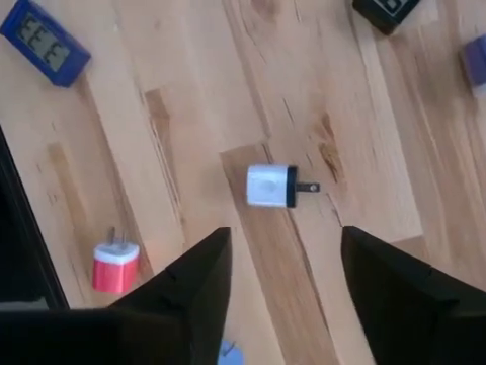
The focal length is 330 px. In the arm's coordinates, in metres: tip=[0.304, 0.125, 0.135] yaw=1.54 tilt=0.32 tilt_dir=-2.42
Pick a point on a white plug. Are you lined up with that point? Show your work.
White plug: pixel (272, 188)
Where the gripper would land: (317, 184)
Error right in the image ≈ -0.029 m
Error up in the image ≈ 0.000 m
Image right, in the arm's axes = (cos(yaw), sin(yaw)) = (cos(1.54), sin(1.54)) = (0.031, 1.000)
Image up, in the arm's axes = (-sin(yaw), cos(yaw)) = (-1.000, 0.031)
Move = error right · image right + error up · image up = -0.029 · (0.031, 1.000) + 0.000 · (-1.000, 0.031) = (-0.001, -0.029) m
Goal = tip + move = (0.304, 0.125) + (-0.001, -0.029) = (0.303, 0.096) m
Length of the move = √((-0.001)² + (-0.029)²) = 0.029 m
Lined up (within 0.02 m)? 0.029 ≥ 0.02, so no
